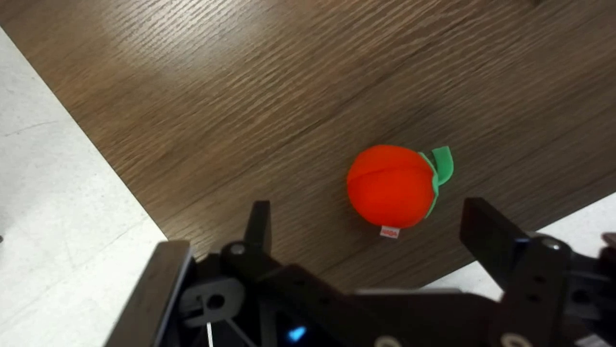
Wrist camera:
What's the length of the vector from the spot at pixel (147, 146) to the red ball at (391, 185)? Roughly 171 millimetres.
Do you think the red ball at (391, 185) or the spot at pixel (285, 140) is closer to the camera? The red ball at (391, 185).
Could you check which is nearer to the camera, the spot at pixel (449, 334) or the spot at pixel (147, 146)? The spot at pixel (449, 334).
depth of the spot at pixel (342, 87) Roughly 234 millimetres.
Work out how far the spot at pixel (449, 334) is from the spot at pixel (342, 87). Roughly 180 millimetres.
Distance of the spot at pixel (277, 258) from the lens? Roughly 272 millimetres.
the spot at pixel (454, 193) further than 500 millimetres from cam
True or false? False.
